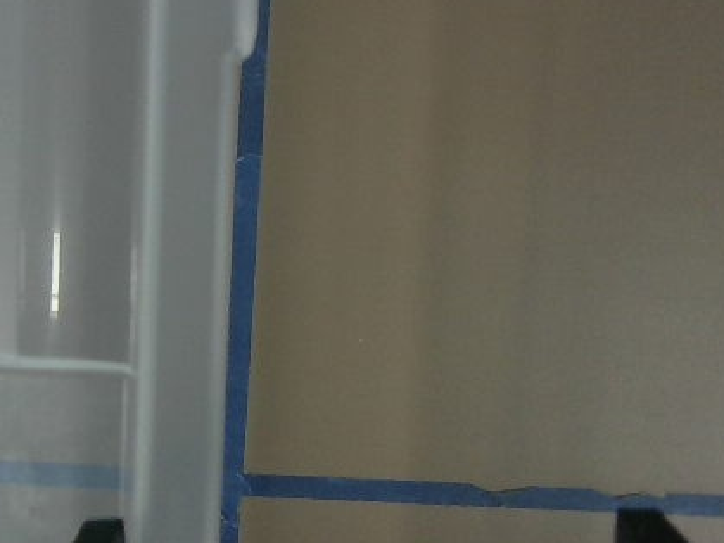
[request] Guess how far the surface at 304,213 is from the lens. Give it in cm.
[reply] About 32.7 cm.
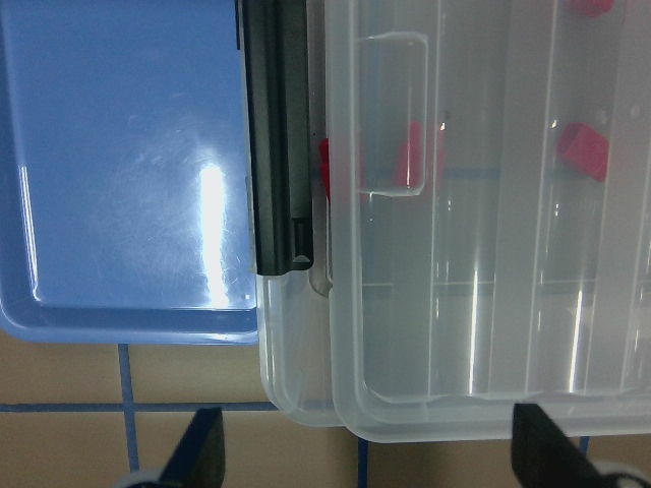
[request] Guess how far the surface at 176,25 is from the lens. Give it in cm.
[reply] About 39.5 cm.
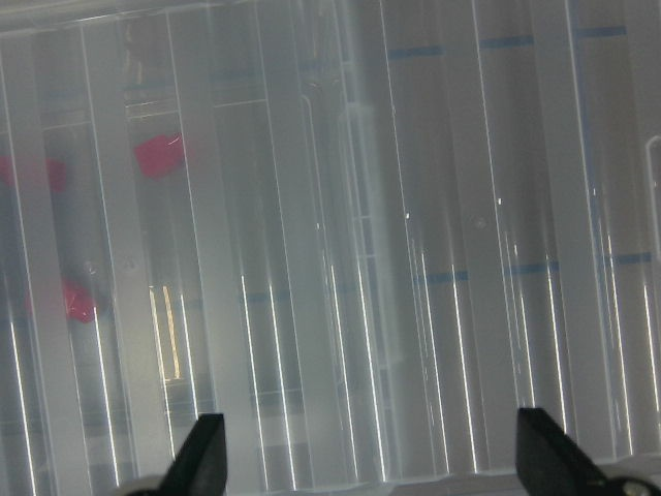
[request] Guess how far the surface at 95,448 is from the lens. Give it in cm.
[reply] About 52.1 cm.
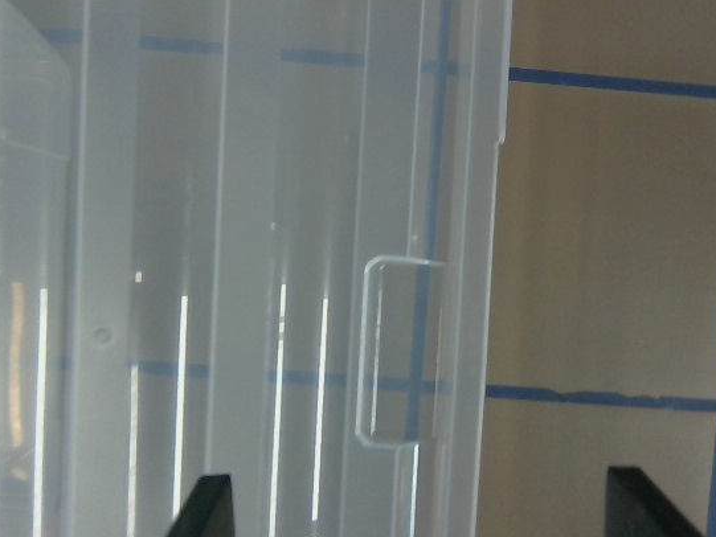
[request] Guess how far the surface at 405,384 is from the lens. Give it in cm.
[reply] About 46.4 cm.
